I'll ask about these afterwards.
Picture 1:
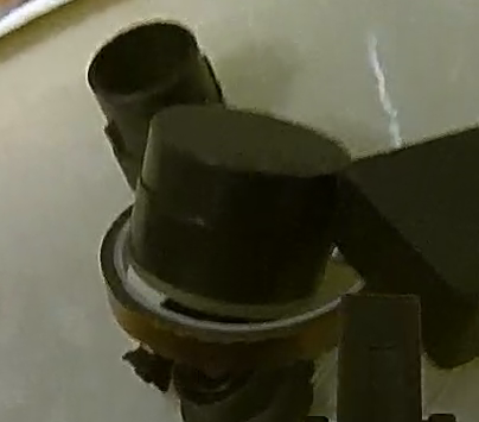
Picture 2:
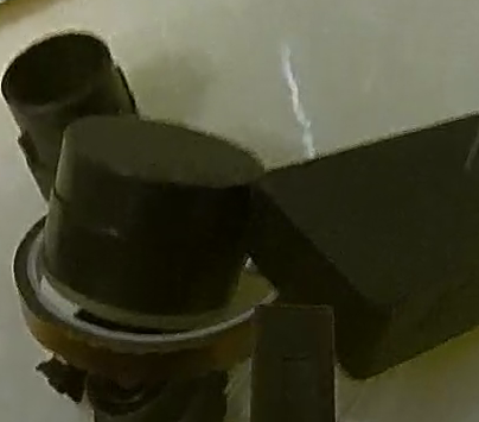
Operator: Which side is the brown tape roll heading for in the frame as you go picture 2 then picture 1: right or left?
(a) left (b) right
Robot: (b)
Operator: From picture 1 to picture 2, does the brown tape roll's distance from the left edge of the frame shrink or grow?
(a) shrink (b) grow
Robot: (a)
